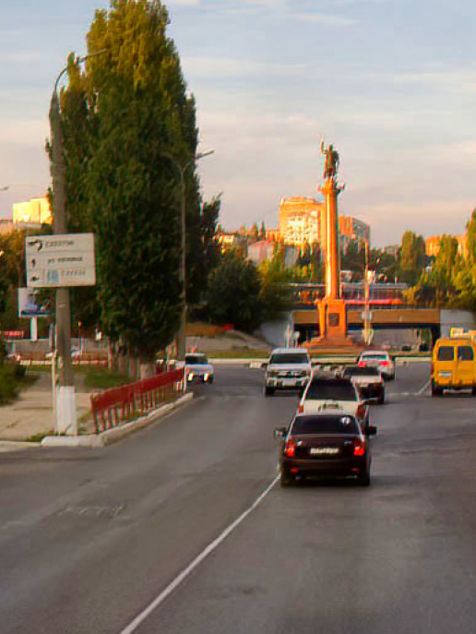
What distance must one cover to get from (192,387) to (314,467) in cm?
3681

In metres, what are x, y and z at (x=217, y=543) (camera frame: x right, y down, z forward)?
(-0.26, 2.82, 16.20)

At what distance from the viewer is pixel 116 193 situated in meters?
50.2

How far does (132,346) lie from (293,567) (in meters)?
36.9

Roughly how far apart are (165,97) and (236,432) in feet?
82.6

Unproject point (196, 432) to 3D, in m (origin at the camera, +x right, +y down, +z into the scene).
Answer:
(-1.16, 3.19, 36.08)

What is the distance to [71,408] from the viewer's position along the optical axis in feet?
107

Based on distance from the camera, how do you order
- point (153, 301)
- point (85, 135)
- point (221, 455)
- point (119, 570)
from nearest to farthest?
point (119, 570) < point (221, 455) < point (153, 301) < point (85, 135)

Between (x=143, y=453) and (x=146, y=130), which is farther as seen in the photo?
(x=146, y=130)

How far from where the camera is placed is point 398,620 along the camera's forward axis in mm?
11061

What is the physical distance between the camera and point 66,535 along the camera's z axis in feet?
56.3

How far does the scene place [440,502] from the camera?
68.4 ft

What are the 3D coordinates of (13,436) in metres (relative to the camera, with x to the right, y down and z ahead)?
(-5.68, 3.01, 33.15)

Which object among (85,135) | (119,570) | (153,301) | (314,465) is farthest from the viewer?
(85,135)

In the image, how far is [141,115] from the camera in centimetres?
5178

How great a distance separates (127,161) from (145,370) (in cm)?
820

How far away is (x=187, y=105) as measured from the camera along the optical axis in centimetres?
6226

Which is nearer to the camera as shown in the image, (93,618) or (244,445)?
(93,618)

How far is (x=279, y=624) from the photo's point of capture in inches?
429

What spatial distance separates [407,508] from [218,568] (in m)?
6.48

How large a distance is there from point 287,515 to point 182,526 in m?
2.02

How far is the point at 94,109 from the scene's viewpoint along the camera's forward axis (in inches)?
2379
